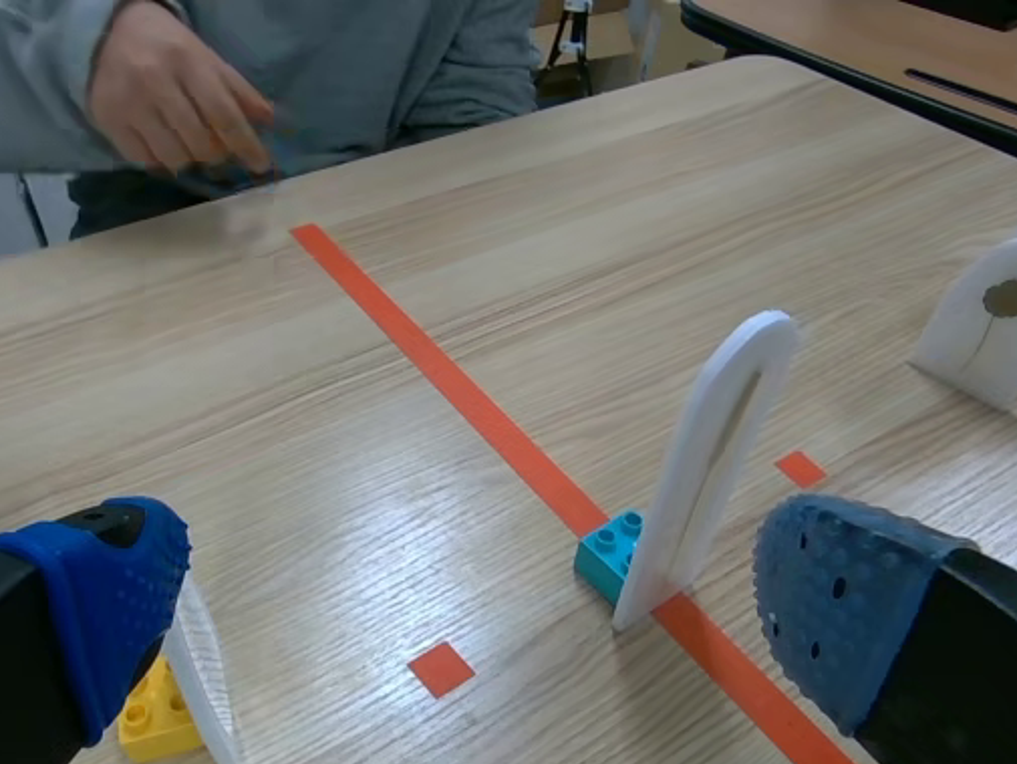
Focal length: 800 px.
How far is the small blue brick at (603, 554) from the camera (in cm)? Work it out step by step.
Physical size ≈ 3.4 cm
Endpoints: (593, 587), (618, 514)
Size in pixels = √((618 − 593)² + (587 − 514)²) = 77 px
Depth = focal length × physical size ÷ size in pixels = 800 × 3.4 ÷ 77 = 35.3 cm
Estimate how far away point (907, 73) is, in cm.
70.8
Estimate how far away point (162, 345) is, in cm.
44.9
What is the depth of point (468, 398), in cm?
42.5
